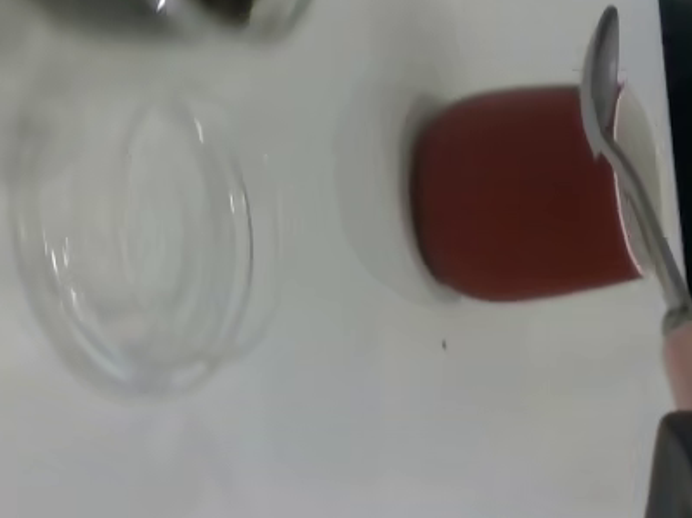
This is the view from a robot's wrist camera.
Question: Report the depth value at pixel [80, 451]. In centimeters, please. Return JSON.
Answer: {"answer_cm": 27.6}

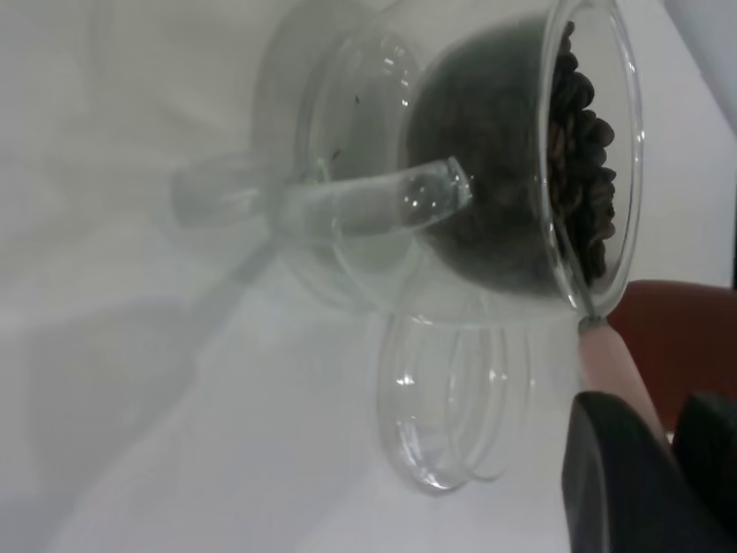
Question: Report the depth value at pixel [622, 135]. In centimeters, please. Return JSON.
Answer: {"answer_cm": 22.9}

